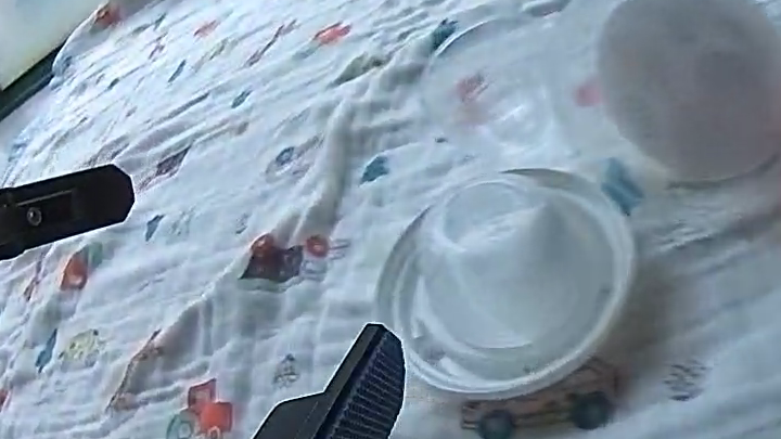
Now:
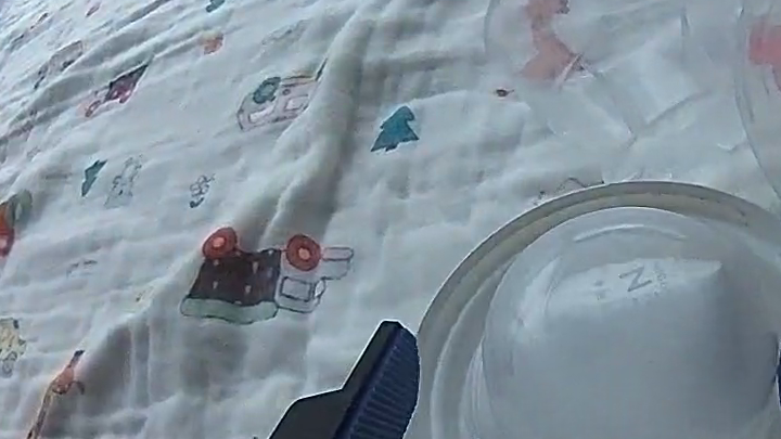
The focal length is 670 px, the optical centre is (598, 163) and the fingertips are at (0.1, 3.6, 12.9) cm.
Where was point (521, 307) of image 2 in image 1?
[433, 240]
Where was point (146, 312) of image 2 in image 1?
[210, 294]
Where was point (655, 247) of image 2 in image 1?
[509, 199]
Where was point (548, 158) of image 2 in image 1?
[468, 173]
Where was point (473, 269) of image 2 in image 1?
[418, 226]
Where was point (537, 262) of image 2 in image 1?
[440, 214]
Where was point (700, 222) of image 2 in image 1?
[538, 185]
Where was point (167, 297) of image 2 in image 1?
[226, 280]
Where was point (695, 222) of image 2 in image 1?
[535, 185]
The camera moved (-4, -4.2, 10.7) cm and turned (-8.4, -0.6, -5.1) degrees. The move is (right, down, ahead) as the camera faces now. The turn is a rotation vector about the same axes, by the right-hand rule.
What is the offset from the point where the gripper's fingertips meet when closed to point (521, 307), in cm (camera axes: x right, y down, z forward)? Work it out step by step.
In image 1: (433, 240)
Lens distortion: small
Corrected for the turn = (433, 240) rotated by (8.4, 0.6, 5.1) degrees = (439, 127)
Parallax in y = 127 - 307 = -180 px
Pixels from centre = 127 - 163 = -36 px
Depth = (focal length * move down - pixels from centre * move ahead) / parallax = (670 * (-4.2) - (-36) * 10.7) / (-180) = (-2814 - (-385.2)) / (-180) = -2428.8 / (-180) = 13.5 cm
Right of the camera = (x - centre x) * depth / focal length = (521 - 598) * 13.5 / 670 = -1.6 cm
Down from the camera = (y - centre y) * depth / focal length = (307 - 163) * 13.5 / 670 = 2.9 cm
Offset = (right, down, depth) - fingertips = (-1.6, 2.9, 13.5) - (0.1, 3.6, 12.9) = (-1.7, -0.7, 0.6) cm
Would closing now pinch that exact spot? maybe
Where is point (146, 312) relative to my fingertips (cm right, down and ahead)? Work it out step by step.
In image 1: (210, 294)
Lens distortion: large, but it mostly cancels out here
Corrected for the turn = (210, 294) rotated by (8.4, 0.6, 5.1) degrees = (219, 160)
Parallax in y = 160 - 312 = -152 px
Pixels from centre = 160 - 163 = -3 px
Depth = (focal length * move down - pixels from centre * move ahead) / parallax = (670 * (-4.2) - (-3) * 10.7) / (-152) = (-2814 - (-32.1)) / (-152) = -2781.9 / (-152) = 18.3 cm
Right of the camera ~ -15.1 cm
Down from the camera ~ 5.0 cm
Offset = (right, down, depth) - fingertips = (-15.1, 5.0, 18.3) - (0.1, 3.6, 12.9) = (-15.2, 1.4, 5.4) cm
Would closing now pinch that exact spot? no
